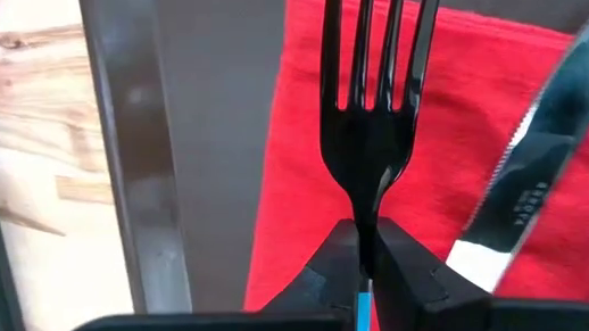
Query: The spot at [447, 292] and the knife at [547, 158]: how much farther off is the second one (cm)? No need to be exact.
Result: About 4 centimeters
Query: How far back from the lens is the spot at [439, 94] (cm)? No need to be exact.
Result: About 12 centimeters
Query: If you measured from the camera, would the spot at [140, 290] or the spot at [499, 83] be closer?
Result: The spot at [499, 83]
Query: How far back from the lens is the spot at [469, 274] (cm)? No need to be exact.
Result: About 11 centimeters
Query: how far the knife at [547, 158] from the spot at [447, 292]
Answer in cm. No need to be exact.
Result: About 7 centimeters
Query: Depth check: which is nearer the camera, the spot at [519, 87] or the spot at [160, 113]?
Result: The spot at [519, 87]
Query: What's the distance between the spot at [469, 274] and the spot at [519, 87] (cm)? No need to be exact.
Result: About 6 centimeters
